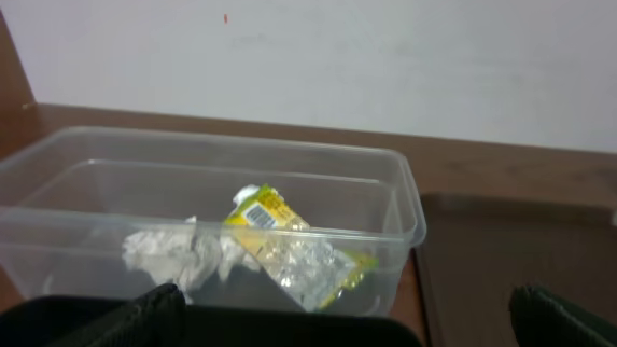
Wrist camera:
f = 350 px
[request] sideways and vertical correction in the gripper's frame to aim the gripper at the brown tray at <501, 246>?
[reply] right 16.9 cm, down 16.3 cm
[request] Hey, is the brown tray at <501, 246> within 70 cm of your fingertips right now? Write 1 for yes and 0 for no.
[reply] 1
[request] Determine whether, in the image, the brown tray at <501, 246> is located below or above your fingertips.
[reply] above
